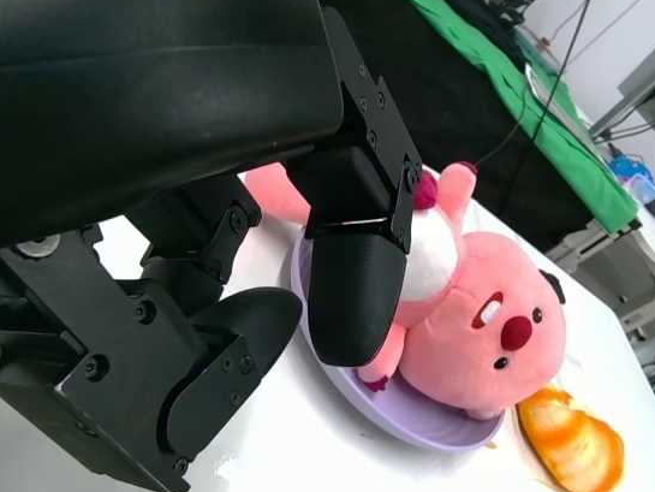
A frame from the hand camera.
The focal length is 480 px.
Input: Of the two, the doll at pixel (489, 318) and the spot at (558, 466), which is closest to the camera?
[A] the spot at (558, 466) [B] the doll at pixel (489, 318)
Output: B
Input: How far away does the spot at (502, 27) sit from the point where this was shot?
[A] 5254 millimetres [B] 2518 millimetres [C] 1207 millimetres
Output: C
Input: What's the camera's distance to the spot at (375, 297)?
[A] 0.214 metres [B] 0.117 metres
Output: B
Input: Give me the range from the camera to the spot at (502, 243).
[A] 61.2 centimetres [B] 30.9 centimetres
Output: B
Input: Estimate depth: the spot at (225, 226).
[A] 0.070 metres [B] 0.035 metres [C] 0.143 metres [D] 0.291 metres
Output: C
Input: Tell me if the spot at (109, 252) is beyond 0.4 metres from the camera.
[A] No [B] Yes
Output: A
